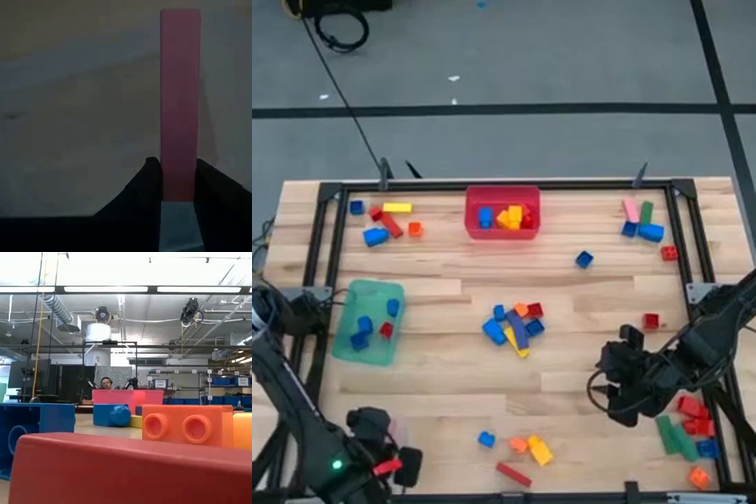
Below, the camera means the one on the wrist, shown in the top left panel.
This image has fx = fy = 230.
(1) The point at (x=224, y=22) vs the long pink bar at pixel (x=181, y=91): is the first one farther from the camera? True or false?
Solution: True.
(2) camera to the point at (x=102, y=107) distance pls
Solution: 7.5 in.
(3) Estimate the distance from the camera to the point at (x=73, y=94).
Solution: 7.5 in.
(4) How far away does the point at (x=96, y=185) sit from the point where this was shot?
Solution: 8.3 in.
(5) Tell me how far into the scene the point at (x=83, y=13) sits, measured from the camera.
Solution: 6.9 in.
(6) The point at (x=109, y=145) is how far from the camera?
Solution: 7.8 in.
